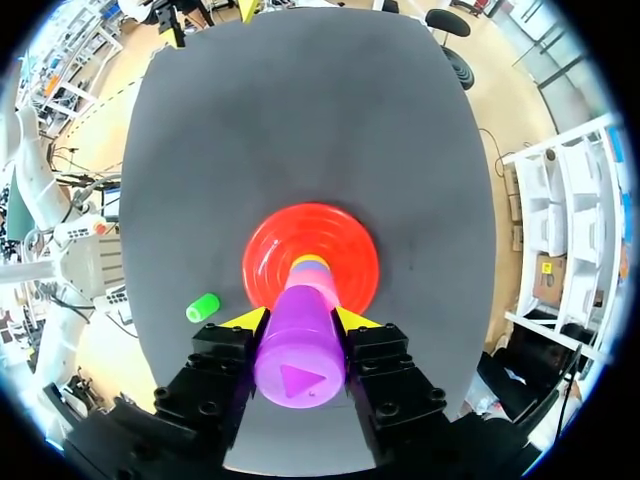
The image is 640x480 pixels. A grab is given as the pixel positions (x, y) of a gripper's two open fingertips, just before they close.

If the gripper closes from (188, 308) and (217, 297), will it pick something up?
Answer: Yes

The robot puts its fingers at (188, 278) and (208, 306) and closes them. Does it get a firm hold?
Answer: No

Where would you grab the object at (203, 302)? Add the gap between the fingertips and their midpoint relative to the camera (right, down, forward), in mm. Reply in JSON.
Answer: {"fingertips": [[196, 292], [215, 321]], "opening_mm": 48, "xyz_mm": [-139, 100, 252]}

